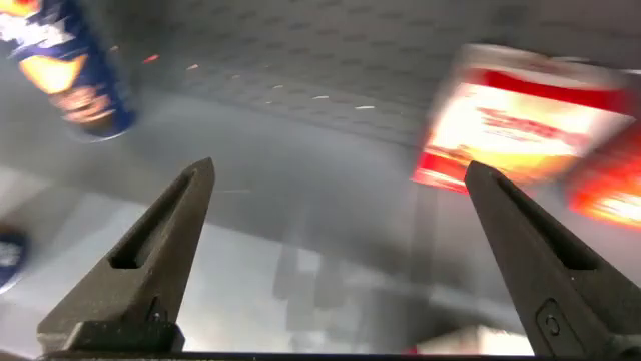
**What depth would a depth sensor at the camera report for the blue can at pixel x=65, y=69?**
~29.7 centimeters.

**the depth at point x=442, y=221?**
~34.3 centimeters.

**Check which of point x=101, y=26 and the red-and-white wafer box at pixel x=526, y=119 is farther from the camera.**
Point x=101, y=26.

